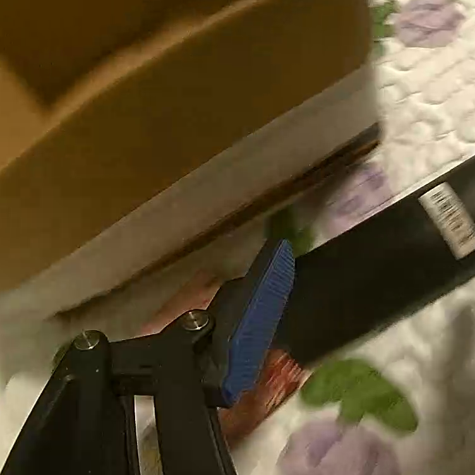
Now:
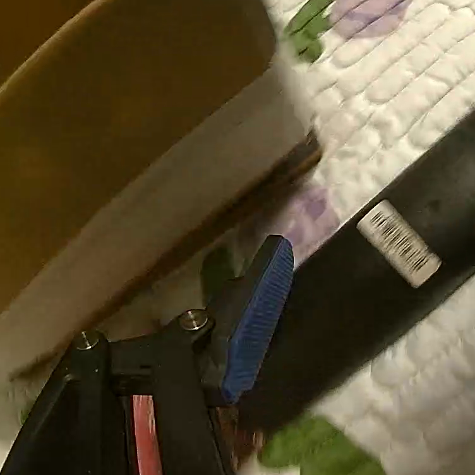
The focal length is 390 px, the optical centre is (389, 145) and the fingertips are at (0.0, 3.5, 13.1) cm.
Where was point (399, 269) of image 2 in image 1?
[448, 240]
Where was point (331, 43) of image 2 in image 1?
[393, 48]
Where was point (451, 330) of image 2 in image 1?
out of view
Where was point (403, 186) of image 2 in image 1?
[460, 173]
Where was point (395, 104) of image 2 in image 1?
[446, 105]
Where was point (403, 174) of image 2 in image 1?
[462, 164]
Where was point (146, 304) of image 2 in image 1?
[210, 254]
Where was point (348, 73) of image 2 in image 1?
[407, 76]
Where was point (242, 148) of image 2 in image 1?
[319, 130]
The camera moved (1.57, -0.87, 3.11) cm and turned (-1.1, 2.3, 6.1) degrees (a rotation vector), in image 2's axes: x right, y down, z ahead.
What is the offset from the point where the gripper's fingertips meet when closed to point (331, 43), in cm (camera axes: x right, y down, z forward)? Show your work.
Same point in image 1: (393, 48)
Lens distortion: small
Without the rotation = (393, 48) rotated by (1.1, -2.3, -6.1) degrees = (367, 41)
Disparity in x = 367 - 331 = 36 px
Pixels from centre = 367 - 389 = -22 px
Depth = (focal length · move right - pixels from centre · move ahead) / disparity = (390 · 1.57 - (-22) · 3.11) / 36 = (612.3 - (-68.42)) / 36 = 680.72 / 36 = 18.9 cm
Right of the camera ≈ -2.9 cm
Down from the camera ≈ -5.1 cm
Offset = (right, down, depth) - fingertips = (-2.9, -5.1, 18.9) - (0.0, 3.5, 13.1) = (-2.9, -8.6, 5.8) cm
If I closed now, would that point be between the fingertips? no
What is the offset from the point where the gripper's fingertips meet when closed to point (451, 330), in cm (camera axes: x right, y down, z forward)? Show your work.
Same point in image 1: out of view, so can't triangulate
Estimated depth ≈ 11.1 cm
Right of the camera ≈ 2.0 cm
Down from the camera ≈ 5.8 cm
Offset = (right, down, depth) - fingertips = (2.0, 5.8, 11.1) - (0.0, 3.5, 13.1) = (2.0, 2.3, -2.0) cm
If I closed now, would that point be between the fingertips? maybe
